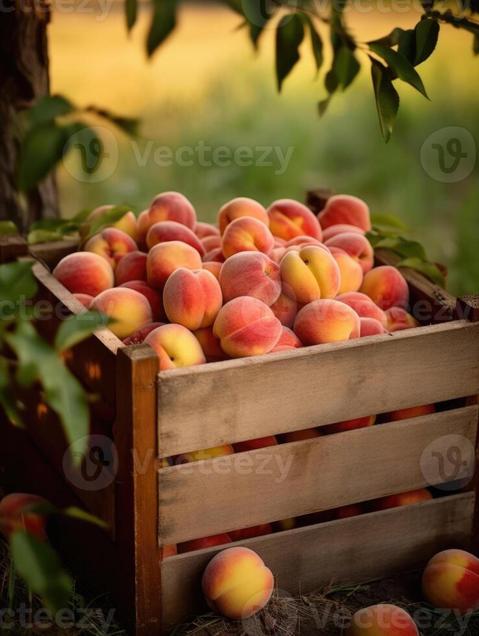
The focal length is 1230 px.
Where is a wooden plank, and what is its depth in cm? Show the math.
Position in the image: (311, 476)
Endpoints: (161, 509), (475, 437)
Size in pixels = sqrt((475 - 161)^2 + (509 - 437)^2) = 322 px
True size: about 34.8 cm
Distance from the camera = focal length * true size / size in pixels = 1230 * 34.8 / 322 = 132.9 cm
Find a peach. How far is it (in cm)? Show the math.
Position in the image: (237, 583)
Endpoints: (226, 549), (248, 616)
Size in pixels = sqrt((248 - 226)^2 + (616 - 549)^2) = 71 px
True size: about 7.4 cm
Distance from the camera = focal length * true size / size in pixels = 1230 * 7.4 / 71 = 128.2 cm
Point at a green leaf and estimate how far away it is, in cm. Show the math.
Position in the image: (41, 570)
Endpoints: (15, 531), (67, 608)
Size in pixels = sqrt((67 - 15)^2 + (608 - 531)^2) = 93 px
True size: about 7.1 cm
Distance from the camera = focal length * true size / size in pixels = 1230 * 7.1 / 93 = 93.9 cm
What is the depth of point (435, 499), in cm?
142.2
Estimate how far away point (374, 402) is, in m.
1.342
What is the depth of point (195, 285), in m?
1.331
